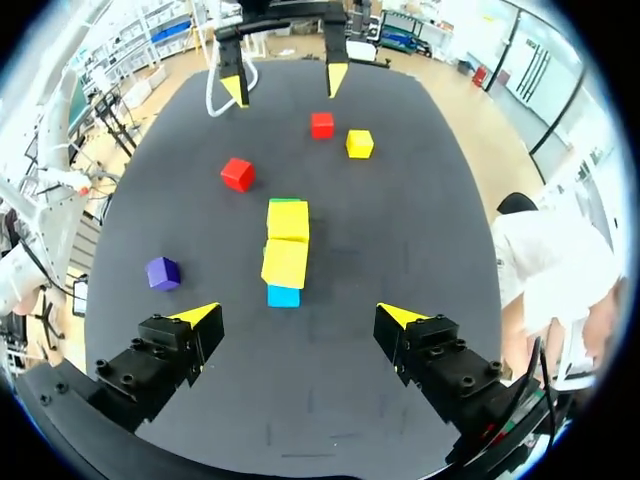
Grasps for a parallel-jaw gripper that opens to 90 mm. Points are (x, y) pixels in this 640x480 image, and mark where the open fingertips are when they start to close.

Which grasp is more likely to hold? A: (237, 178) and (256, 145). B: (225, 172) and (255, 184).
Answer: B

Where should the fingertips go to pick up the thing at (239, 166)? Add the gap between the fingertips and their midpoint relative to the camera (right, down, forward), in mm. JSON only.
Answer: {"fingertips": [[217, 180], [263, 174]], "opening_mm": 66, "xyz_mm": [-90, -75, 271]}

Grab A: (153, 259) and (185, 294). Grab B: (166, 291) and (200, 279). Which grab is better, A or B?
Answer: A

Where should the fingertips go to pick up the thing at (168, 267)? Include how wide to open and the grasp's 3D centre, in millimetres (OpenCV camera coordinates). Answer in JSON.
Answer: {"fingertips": [[166, 251], [170, 302]], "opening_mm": 67, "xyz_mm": [-171, 54, 217]}

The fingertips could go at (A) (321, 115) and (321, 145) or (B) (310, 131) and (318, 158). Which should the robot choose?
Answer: A

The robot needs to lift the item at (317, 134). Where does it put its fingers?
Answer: [[305, 129], [337, 129]]

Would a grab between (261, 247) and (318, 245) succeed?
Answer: Yes

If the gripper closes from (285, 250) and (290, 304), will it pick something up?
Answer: No

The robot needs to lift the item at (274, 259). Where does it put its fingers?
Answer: [[258, 252], [319, 253]]

